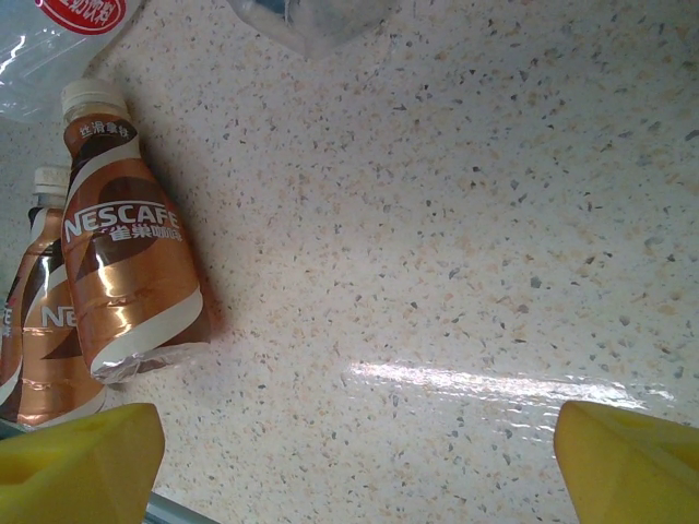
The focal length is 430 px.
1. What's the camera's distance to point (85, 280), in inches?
Point (85, 280) sits 7.6 in from the camera.
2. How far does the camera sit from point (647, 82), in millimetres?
Looking through the camera, point (647, 82) is about 120 mm away.
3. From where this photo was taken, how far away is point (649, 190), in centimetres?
Looking through the camera, point (649, 190) is about 12.3 cm away.
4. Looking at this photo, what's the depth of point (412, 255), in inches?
The estimated depth of point (412, 255) from the camera is 6.6 in.
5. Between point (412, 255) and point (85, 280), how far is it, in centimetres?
The segment joining point (85, 280) and point (412, 255) has a length of 14.7 cm.
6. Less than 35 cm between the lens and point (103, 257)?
Yes
